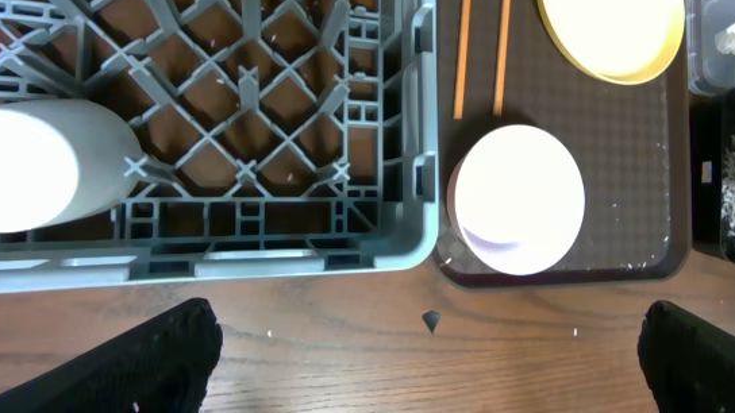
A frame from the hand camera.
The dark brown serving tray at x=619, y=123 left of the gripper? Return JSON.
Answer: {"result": false}
